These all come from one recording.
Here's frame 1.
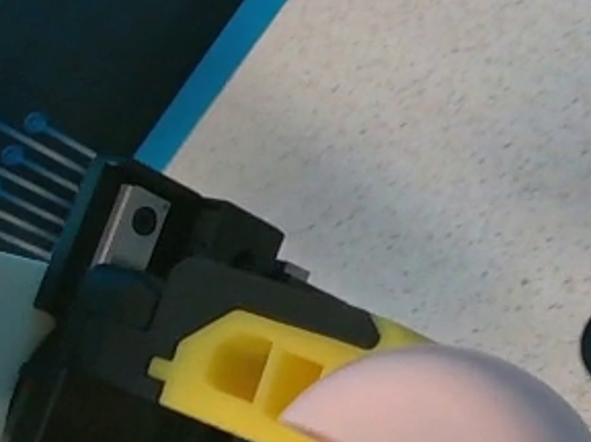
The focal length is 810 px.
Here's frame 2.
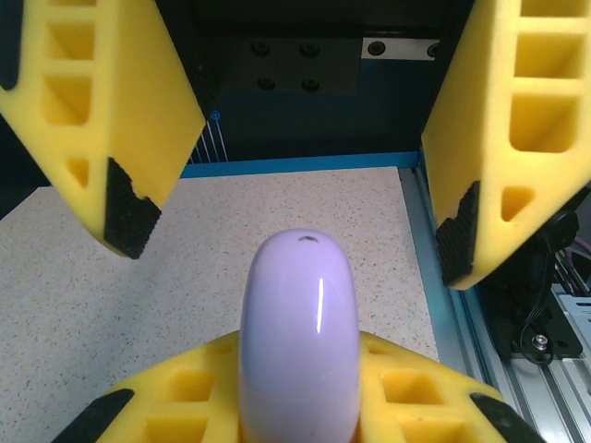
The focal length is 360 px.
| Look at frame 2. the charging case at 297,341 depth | 5.3 centimetres |
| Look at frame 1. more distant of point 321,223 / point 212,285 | Point 321,223 |
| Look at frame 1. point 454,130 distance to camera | 54.1 centimetres |
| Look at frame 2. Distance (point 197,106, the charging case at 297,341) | 8.4 centimetres |
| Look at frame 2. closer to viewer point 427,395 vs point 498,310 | Point 427,395 |
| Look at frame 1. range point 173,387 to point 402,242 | 40.4 centimetres |
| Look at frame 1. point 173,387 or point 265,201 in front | Point 173,387 |
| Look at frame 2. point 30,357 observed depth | 39.8 centimetres |
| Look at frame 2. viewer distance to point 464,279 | 6.3 centimetres |
